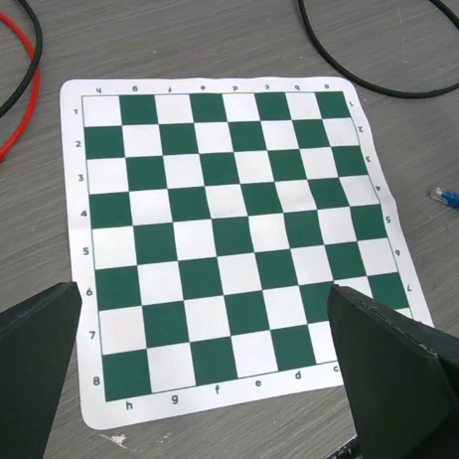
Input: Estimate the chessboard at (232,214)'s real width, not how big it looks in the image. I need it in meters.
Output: 0.332 m
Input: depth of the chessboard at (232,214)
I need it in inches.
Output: 16.6 in
